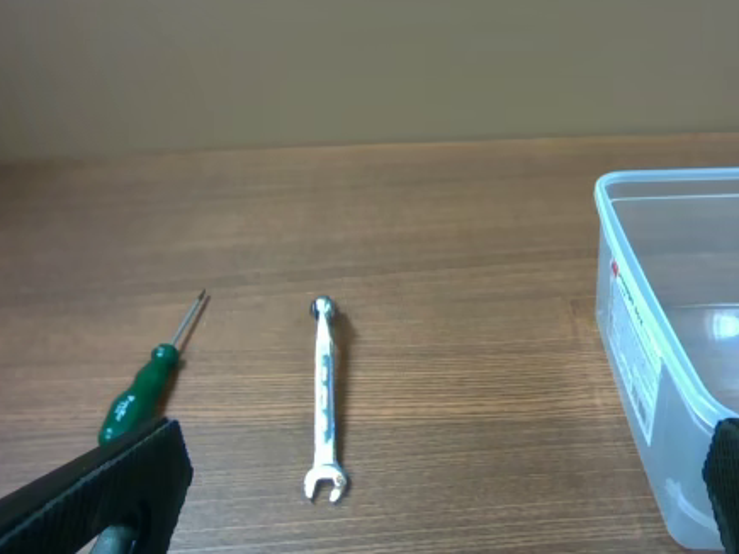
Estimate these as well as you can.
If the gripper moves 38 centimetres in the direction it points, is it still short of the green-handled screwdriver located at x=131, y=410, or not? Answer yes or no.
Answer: No.
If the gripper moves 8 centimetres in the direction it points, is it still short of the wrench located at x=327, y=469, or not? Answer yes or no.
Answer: Yes.
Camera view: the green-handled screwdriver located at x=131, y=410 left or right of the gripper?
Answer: Left.
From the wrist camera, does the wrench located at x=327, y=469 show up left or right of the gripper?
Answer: Left.
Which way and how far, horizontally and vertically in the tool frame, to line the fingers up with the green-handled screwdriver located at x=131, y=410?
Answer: 17.2 centimetres left, 13.5 centimetres down.
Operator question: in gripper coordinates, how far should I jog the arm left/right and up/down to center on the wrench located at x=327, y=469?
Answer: 6.1 centimetres left, 14.3 centimetres down.
